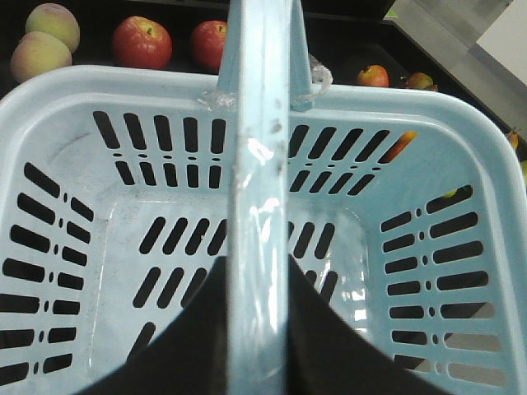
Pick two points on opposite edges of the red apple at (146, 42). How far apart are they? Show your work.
Real span ~ 9.1 cm
Endpoints: (112, 39), (172, 45)
Apparent span = sqrt((172 - 112)**2 + (45 - 39)**2) = 60 px
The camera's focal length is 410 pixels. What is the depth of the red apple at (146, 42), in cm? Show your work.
Depth = focal length * real span / apparent span = 410 * 9.1 / 60 = 62.2 cm
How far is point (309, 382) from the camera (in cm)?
6.2
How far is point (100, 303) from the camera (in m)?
0.294
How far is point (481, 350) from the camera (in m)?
0.213
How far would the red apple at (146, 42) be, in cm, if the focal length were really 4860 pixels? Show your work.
Depth = focal length * real span / apparent span = 4860 * 9.1 / 60 = 737.1 cm
